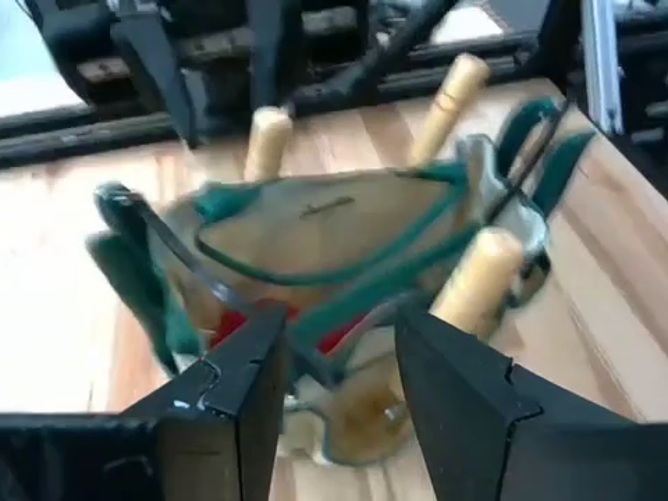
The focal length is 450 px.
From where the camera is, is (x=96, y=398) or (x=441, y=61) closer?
(x=96, y=398)

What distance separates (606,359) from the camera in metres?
0.323

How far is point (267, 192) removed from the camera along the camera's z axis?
0.707 ft

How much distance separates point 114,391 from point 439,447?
0.975 feet

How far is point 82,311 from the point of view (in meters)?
0.353

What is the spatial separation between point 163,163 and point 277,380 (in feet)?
1.400

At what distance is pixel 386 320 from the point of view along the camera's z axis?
0.194 m

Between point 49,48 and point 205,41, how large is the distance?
0.092 m

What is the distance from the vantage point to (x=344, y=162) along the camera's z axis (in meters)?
0.455

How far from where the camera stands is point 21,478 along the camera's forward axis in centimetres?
3.4

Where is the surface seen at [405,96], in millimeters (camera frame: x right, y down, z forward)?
(79, -172, 511)

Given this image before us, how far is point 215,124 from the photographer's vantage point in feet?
1.524

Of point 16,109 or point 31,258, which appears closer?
point 31,258

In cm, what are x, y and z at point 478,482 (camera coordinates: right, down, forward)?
(2.1, 3.5, 6.8)

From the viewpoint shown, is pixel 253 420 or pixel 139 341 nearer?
pixel 253 420

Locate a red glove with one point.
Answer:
(231,327)

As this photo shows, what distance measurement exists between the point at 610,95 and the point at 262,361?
0.522 metres

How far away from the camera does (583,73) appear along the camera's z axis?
50.7 centimetres
